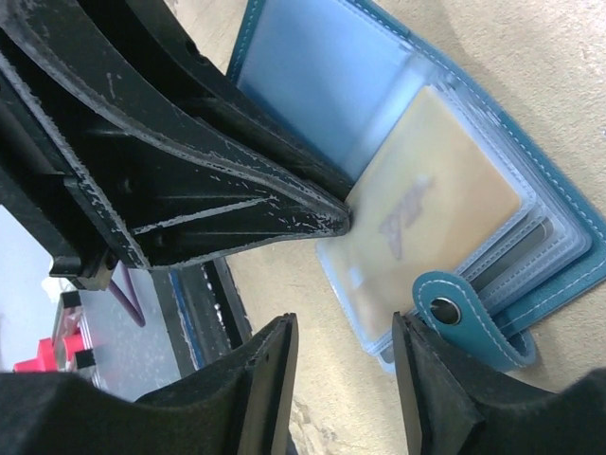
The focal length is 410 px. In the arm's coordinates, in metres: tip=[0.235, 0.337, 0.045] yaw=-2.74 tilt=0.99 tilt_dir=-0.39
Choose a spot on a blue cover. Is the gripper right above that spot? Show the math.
Blue cover: at (326, 66)
Going straight down, the gripper lands at: (380, 322)
Offset right in the image ≈ -0.023 m
Offset up in the image ≈ 0.099 m
Image right, in the arm's axes = (cos(yaw), sin(yaw)) = (cos(-2.74), sin(-2.74)) = (-0.920, -0.391)
Image up, in the arm's axes = (-sin(yaw), cos(yaw)) = (0.391, -0.920)
Move = offset right × image right + offset up × image up = -0.023 × (-0.920, -0.391) + 0.099 × (0.391, -0.920) = (0.060, -0.082) m
New position = tip + move = (0.235, 0.337) + (0.060, -0.082) = (0.295, 0.255) m
Length of the move = √(0.060² + (-0.082)²) = 0.102 m
Lined up (within 0.02 m)? 0.102 ≥ 0.02, so no
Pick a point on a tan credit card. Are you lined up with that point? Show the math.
Tan credit card: at (432, 199)
Going straight down, the gripper lands at: (380, 322)
Offset right in the image ≈ 0.023 m
Offset up in the image ≈ 0.048 m
Image right, in the arm's axes = (cos(yaw), sin(yaw)) = (cos(-2.74), sin(-2.74)) = (-0.920, -0.391)
Image up, in the arm's axes = (-sin(yaw), cos(yaw)) = (0.391, -0.920)
Move = offset right × image right + offset up × image up = 0.023 × (-0.920, -0.391) + 0.048 × (0.391, -0.920) = (-0.002, -0.053) m
New position = tip + move = (0.235, 0.337) + (-0.002, -0.053) = (0.233, 0.284) m
Length of the move = √((-0.002)² + (-0.053)²) = 0.053 m
Lined up (within 0.02 m)? 0.053 ≥ 0.02, so no
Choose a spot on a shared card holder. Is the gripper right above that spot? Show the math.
Shared card holder: at (469, 208)
Going straight down, the gripper lands at: (380, 322)
Offset right in the image ≈ 0.038 m
Offset up in the image ≈ 0.045 m
Image right, in the arm's axes = (cos(yaw), sin(yaw)) = (cos(-2.74), sin(-2.74)) = (-0.920, -0.391)
Image up, in the arm's axes = (-sin(yaw), cos(yaw)) = (0.391, -0.920)
Move = offset right × image right + offset up × image up = 0.038 × (-0.920, -0.391) + 0.045 × (0.391, -0.920) = (-0.017, -0.056) m
New position = tip + move = (0.235, 0.337) + (-0.017, -0.056) = (0.218, 0.281) m
Length of the move = √((-0.017)² + (-0.056)²) = 0.059 m
Lined up (within 0.02 m)? 0.059 ≥ 0.02, so no
